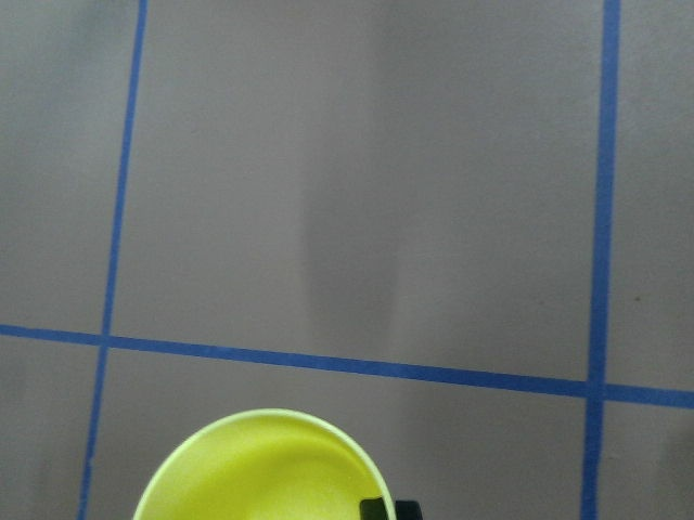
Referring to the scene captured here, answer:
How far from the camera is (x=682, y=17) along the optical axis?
316 millimetres

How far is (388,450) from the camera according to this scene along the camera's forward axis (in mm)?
345

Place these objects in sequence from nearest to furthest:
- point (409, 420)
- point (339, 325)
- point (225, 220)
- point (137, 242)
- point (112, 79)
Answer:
1. point (409, 420)
2. point (339, 325)
3. point (225, 220)
4. point (137, 242)
5. point (112, 79)

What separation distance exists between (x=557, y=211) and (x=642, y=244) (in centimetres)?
5.3

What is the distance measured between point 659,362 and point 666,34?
0.21 metres

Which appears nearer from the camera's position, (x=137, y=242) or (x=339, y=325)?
(x=339, y=325)

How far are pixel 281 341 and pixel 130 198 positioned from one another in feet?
0.64

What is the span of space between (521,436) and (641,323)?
0.10 meters

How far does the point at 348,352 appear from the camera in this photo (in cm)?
36.3

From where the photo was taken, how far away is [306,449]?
190 millimetres

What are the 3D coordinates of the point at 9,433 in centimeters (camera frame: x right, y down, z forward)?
(-31.2, 16.2, 45.9)

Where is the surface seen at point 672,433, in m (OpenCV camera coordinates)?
(0.191, 0.103, 0.292)

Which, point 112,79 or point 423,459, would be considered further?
point 112,79

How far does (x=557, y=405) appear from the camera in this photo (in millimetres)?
314

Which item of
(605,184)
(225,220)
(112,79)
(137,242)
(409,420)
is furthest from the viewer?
(112,79)

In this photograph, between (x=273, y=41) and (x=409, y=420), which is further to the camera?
(x=273, y=41)

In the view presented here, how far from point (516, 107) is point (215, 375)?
11.84 inches

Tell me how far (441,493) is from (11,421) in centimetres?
39.5

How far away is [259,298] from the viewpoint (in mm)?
392

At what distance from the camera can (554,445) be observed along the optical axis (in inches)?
12.27

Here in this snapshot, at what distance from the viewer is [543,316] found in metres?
0.32

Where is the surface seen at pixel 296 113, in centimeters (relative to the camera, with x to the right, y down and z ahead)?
(-4.1, -11.6, 40.0)

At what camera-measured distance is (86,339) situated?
17.47 inches
